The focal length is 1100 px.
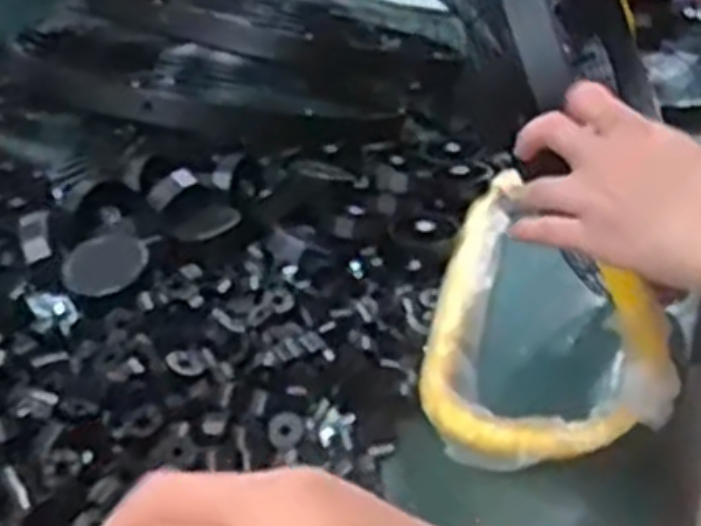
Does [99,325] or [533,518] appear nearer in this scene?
[533,518]

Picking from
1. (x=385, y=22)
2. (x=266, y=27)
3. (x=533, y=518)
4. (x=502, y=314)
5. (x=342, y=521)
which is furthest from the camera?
(x=385, y=22)

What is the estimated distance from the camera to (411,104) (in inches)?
59.43

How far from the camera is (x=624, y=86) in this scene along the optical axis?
4.011ft

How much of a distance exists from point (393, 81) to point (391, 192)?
35.5 cm

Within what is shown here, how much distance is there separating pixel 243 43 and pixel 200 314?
501mm

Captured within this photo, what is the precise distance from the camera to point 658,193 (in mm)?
607

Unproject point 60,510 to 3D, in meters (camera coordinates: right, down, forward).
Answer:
(-0.174, 0.150, 0.730)

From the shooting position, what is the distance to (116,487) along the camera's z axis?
74.6cm

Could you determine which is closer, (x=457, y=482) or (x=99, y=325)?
(x=457, y=482)

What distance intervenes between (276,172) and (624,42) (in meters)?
0.413

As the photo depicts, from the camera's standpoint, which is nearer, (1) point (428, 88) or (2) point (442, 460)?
(2) point (442, 460)

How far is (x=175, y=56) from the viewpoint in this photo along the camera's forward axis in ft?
4.274

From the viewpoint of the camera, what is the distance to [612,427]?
2.626ft

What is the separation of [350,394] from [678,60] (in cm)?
104.8

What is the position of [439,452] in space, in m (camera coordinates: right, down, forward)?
(0.070, 0.146, 0.865)

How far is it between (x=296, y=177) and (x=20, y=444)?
1.531 ft

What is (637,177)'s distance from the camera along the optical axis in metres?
0.618

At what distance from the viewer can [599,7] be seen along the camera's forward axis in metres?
1.177

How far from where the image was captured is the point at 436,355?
953 mm

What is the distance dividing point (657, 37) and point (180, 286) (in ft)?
3.373

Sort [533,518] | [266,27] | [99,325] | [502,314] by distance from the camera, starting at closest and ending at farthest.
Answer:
1. [533,518]
2. [99,325]
3. [502,314]
4. [266,27]

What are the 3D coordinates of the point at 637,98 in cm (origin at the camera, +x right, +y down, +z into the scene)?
(33.0, -19.1, 123.7)
